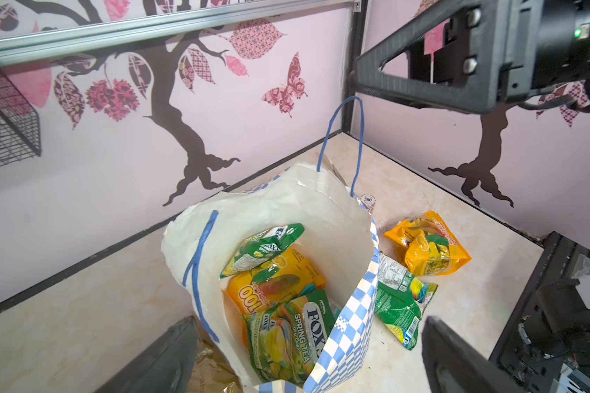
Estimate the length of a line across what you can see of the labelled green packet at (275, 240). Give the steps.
True size ≈ 16.4 cm
Endpoints: (227, 264), (303, 227)
Size in the image = √((303 − 227)² + (264 − 227)²) = 85 px
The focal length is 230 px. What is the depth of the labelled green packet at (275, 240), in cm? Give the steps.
Depth = focal length × true size / size in the image = 230 × 16.4 / 85 = 44.4 cm
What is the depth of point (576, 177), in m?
0.55
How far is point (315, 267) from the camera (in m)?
0.52
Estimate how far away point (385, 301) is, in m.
0.47
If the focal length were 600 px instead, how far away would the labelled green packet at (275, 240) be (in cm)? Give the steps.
Depth = focal length × true size / size in the image = 600 × 16.4 / 85 = 115.8 cm
